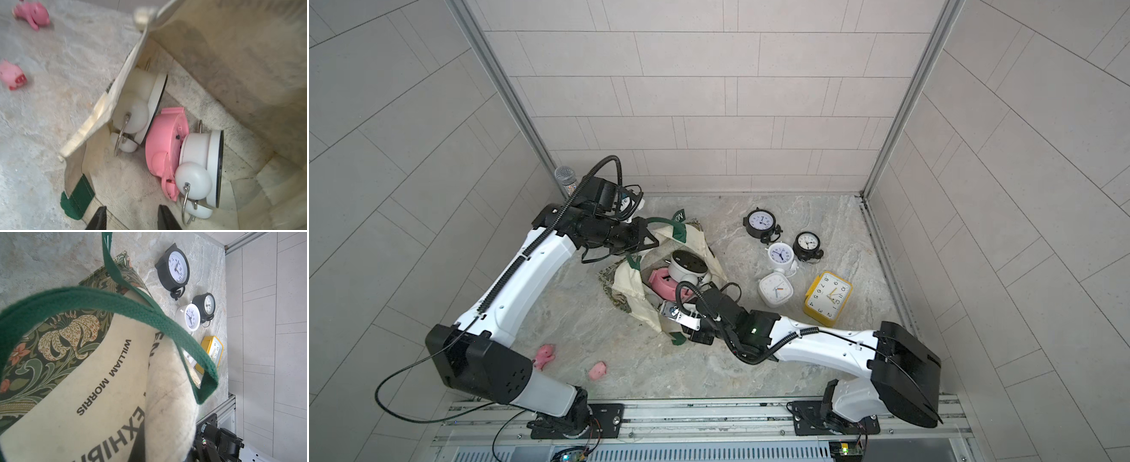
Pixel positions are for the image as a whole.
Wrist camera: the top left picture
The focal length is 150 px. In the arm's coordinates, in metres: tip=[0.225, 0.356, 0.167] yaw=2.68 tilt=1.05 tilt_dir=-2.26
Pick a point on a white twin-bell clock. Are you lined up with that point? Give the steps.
White twin-bell clock: at (201, 153)
Where the gripper would land, going straight down: (95, 216)
Offset right in the picture ≈ 0.129 m
Offset up in the picture ≈ 0.077 m
Picture right, in the arm's axes = (cos(yaw), sin(yaw)) = (cos(2.68), sin(2.68)) = (-0.895, 0.445)
Picture up, in the arm's axes = (-sin(yaw), cos(yaw)) = (-0.445, -0.895)
Move = offset right × picture right + offset up × picture up = 0.129 × (-0.895, 0.445) + 0.077 × (-0.445, -0.895) = (-0.150, -0.012) m
New position = tip + move = (0.225, 0.356) + (-0.150, -0.012) = (0.075, 0.344) m
Length of the move = √((-0.150)² + (-0.012)²) = 0.150 m
Lined up (within 0.02 m)? 0.150 ≥ 0.02, so no
